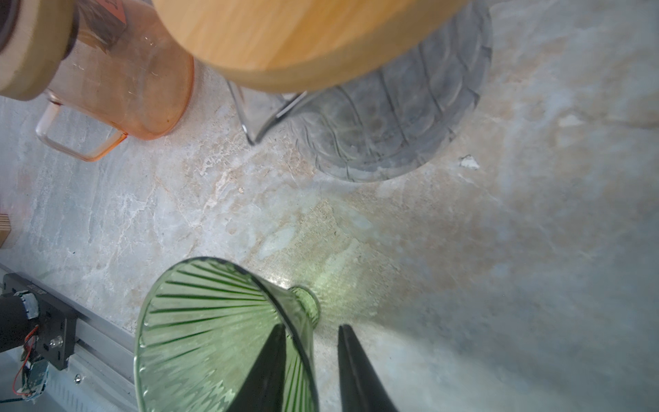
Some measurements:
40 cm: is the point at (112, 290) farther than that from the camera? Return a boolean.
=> false
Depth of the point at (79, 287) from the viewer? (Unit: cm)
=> 28 cm
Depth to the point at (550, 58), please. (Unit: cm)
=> 11 cm
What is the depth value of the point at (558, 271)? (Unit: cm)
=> 11 cm
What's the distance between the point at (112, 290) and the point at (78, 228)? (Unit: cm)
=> 10 cm
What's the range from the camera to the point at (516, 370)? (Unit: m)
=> 0.11 m
